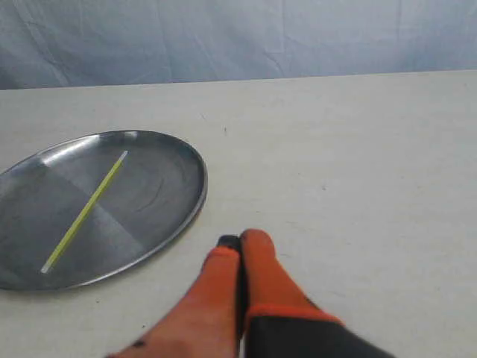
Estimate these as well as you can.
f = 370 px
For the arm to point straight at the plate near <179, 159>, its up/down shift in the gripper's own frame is 8.0 cm down.
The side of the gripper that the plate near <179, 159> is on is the left.
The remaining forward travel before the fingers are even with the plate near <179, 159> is 32.4 cm.
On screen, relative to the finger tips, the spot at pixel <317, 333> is lower.
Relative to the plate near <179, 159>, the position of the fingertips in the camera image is lower.
